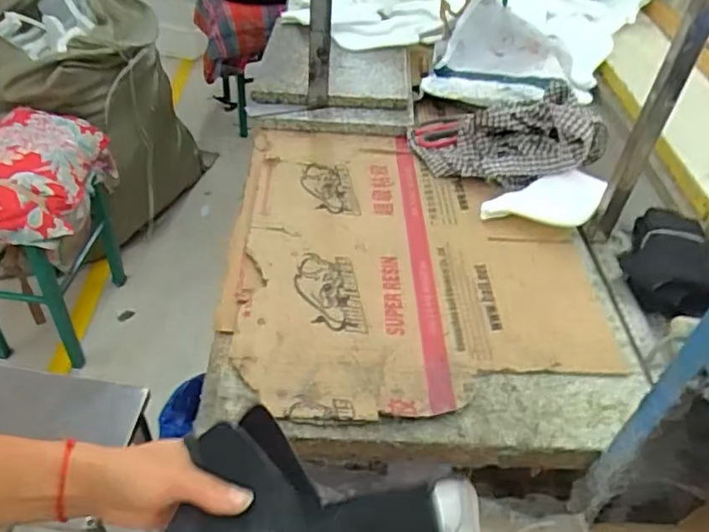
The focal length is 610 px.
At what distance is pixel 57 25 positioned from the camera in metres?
1.66

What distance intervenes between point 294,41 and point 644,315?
2.773ft

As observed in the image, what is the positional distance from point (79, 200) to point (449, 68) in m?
0.86

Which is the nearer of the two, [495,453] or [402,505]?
[402,505]

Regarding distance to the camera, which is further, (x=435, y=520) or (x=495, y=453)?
(x=495, y=453)

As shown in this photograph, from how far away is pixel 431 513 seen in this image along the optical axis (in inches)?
16.21

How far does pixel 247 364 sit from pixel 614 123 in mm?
1002

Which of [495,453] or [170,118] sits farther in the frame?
[170,118]

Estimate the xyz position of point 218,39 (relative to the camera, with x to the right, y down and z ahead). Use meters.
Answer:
(-0.453, -0.753, 1.995)

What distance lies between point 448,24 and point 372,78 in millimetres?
264

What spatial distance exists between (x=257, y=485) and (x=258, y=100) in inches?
33.63

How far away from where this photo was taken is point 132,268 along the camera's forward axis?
1772 mm

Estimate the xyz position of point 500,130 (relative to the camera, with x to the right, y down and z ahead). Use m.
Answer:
(0.235, -0.220, 1.011)

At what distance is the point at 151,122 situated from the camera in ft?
5.36

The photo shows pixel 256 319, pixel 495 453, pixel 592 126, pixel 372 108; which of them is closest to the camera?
pixel 495 453

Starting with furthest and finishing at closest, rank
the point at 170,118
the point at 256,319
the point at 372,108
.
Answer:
the point at 170,118, the point at 372,108, the point at 256,319

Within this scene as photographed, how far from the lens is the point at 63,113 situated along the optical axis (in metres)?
1.46

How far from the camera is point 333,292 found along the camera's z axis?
804 millimetres

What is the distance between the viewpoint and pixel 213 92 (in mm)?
2470

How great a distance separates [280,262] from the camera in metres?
0.83

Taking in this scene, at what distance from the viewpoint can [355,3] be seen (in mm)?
1364

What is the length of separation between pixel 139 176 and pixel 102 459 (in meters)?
1.41

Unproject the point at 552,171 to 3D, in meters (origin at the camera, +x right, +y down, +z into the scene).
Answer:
(0.314, -0.152, 0.999)
